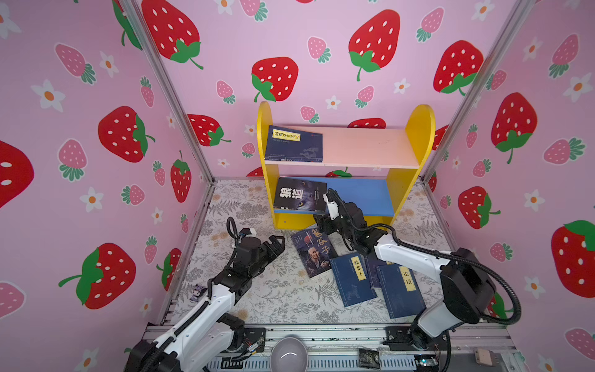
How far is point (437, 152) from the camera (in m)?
1.14
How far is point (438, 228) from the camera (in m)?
1.05
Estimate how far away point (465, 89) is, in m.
0.92
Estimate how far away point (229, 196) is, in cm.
117.0
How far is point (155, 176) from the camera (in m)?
0.83
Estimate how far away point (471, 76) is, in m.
0.88
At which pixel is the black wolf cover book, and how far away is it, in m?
(290, 194), 0.941 m
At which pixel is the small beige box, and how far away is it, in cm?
(483, 357), 70.3 cm
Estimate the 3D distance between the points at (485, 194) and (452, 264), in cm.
55.0
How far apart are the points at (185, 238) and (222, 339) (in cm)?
58.4
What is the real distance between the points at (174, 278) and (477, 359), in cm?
112.4
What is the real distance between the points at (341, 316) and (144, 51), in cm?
114.5
